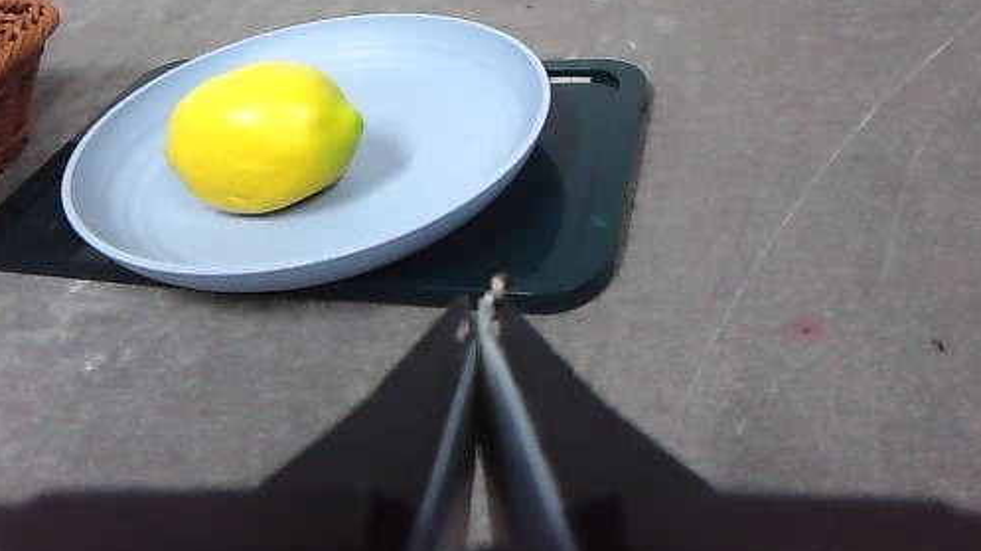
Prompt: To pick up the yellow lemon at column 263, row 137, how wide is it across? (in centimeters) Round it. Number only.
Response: 7

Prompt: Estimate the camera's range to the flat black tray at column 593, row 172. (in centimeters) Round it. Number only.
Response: 36

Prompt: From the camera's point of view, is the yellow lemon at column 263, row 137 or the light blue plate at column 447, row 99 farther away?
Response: light blue plate

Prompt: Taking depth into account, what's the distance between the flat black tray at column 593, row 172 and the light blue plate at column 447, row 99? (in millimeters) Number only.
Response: 86

